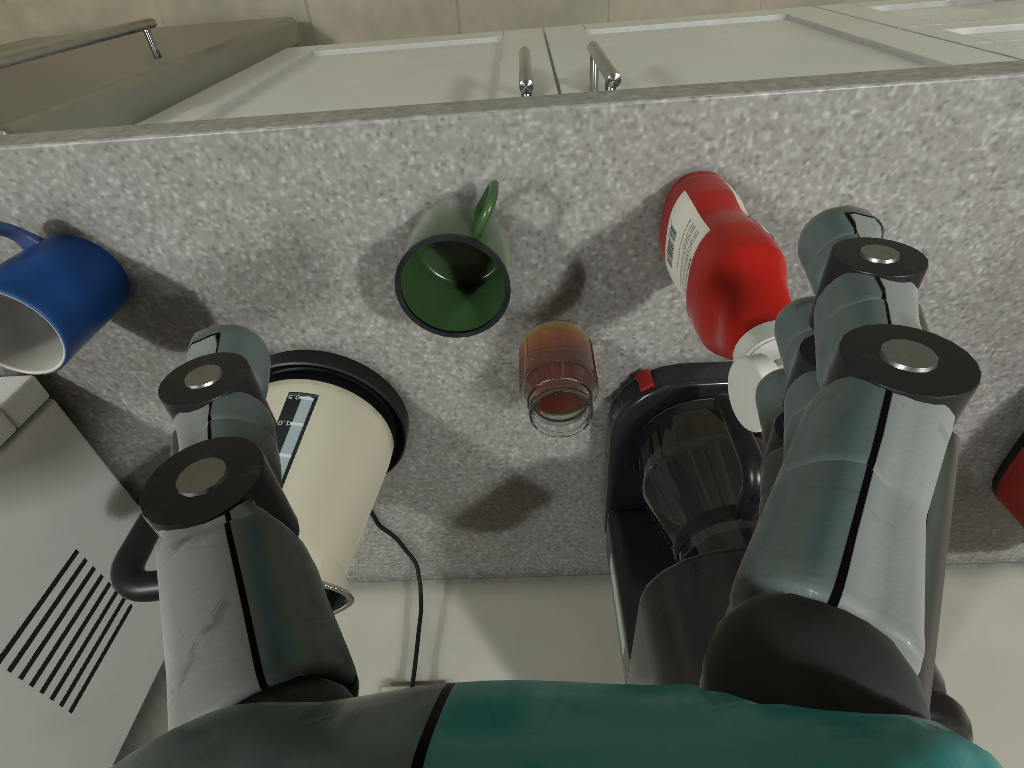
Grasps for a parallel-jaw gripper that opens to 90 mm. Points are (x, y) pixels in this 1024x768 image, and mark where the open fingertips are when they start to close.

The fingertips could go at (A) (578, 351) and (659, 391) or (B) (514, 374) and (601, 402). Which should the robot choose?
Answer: B

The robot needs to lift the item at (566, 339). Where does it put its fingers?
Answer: [[516, 369], [599, 405]]

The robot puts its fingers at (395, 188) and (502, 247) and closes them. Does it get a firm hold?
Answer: No

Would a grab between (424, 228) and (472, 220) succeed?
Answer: No

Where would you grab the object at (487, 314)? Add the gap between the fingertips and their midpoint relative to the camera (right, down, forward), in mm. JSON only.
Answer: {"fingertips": [[393, 253], [510, 238]], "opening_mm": 90, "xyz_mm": [-45, -103, 411]}

